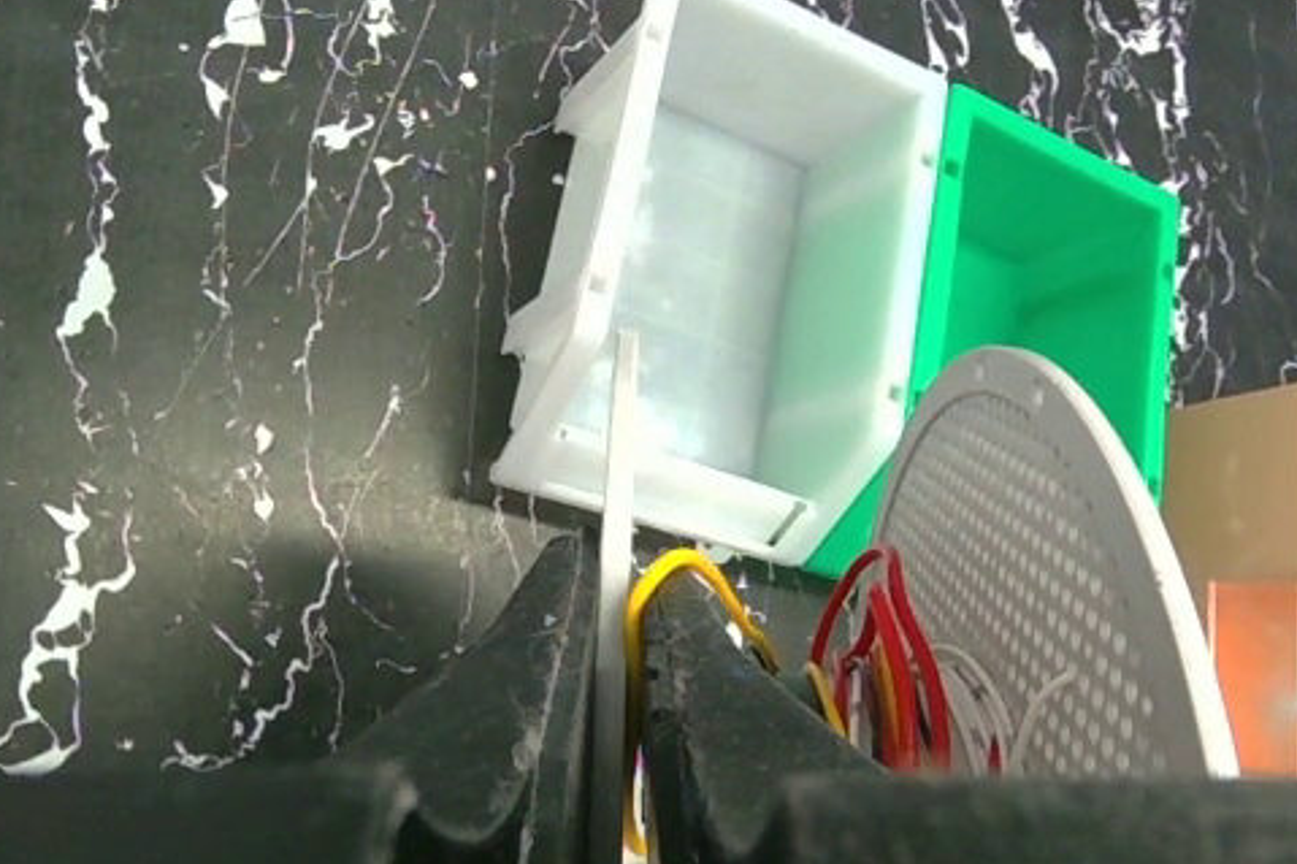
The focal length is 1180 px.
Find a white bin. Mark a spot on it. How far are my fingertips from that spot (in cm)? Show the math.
Where the fingertips would meet: pixel (615, 571), depth ≈ 14.9 cm
White bin: pixel (737, 242), depth ≈ 46.9 cm
Forward = object depth - fingertip depth = 46.9 - 14.9 = 32.0 cm
Right of the fingertips ≈ 4.4 cm
Down from the fingertips ≈ -9.3 cm
Total distance = √(forward² + right² + down²) = √(32.0² + 4.4² + (-9.3)²) = 33.6 cm
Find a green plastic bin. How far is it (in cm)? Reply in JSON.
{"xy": [1057, 231], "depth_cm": 49.6}
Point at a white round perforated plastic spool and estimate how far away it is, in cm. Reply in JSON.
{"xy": [1016, 515], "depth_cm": 16.8}
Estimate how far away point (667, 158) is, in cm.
46.0
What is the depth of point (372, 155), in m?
0.412
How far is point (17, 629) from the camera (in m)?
0.342
